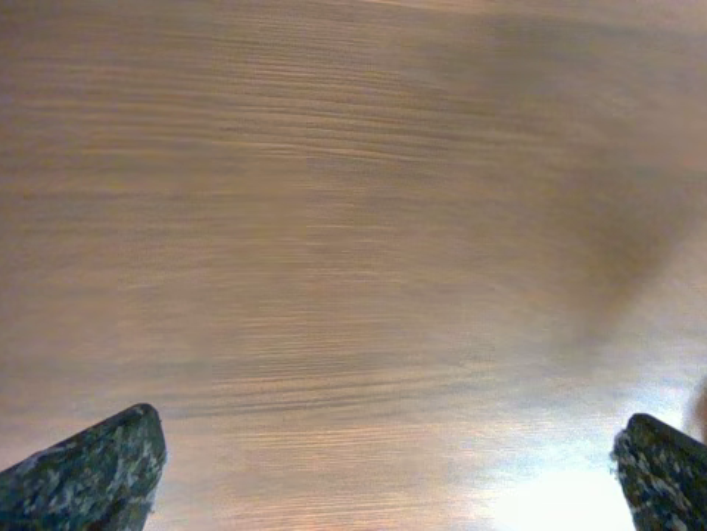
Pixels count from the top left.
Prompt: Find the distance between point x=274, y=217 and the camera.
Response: 12.4 in.

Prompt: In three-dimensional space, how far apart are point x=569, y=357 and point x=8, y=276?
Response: 14.3 in.

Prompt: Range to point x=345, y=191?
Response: 12.5 in.

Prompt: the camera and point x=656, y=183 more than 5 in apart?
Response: Yes.

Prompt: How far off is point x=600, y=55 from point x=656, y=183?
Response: 4.0 in.

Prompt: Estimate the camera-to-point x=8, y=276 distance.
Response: 12.0 in.

